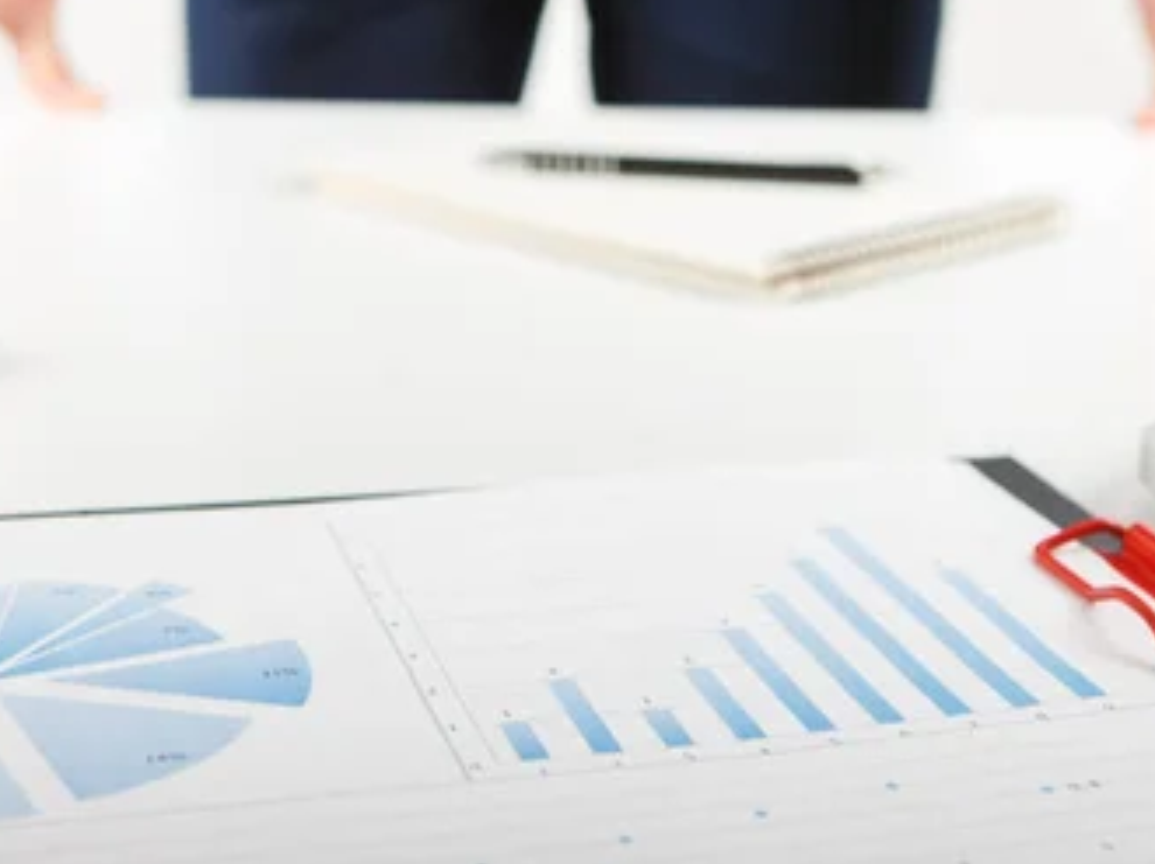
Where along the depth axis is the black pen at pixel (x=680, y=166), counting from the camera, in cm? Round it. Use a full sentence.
The range from the camera to the black pen at pixel (x=680, y=166) is 111 cm.
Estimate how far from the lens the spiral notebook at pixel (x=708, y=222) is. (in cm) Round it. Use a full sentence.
In camera coordinates, the spiral notebook at pixel (x=708, y=222) has a depth of 103 cm.
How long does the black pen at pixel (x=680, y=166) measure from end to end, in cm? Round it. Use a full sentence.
The longest measurement of the black pen at pixel (x=680, y=166) is around 13 cm.
